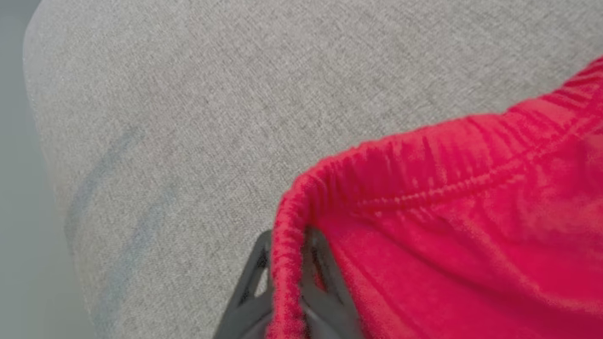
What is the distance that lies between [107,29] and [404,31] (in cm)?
20.0

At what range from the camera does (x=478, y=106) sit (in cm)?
17.6

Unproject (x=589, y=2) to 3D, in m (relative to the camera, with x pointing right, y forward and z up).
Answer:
(0.131, 0.193, 0.076)

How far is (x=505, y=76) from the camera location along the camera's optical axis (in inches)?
7.11

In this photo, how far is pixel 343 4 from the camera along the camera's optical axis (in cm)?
22.8

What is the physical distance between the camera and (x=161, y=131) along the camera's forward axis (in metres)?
0.221

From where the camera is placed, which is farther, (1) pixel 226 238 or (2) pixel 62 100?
(2) pixel 62 100

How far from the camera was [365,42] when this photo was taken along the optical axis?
20.9cm

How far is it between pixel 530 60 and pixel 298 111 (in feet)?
0.336

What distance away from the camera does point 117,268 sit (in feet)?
0.630

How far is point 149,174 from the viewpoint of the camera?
0.691ft

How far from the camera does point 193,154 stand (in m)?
0.207

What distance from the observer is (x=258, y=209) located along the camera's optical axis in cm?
18.1

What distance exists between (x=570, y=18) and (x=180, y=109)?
192 mm

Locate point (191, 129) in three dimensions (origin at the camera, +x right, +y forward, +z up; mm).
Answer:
(-57, 215, 20)

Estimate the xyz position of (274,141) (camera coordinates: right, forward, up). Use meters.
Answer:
(-0.013, 0.195, 0.013)

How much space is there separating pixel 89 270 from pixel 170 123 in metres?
0.084

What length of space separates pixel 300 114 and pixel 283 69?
0.032 metres

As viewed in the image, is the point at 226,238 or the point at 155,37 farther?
the point at 155,37

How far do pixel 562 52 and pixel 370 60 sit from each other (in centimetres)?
8.1
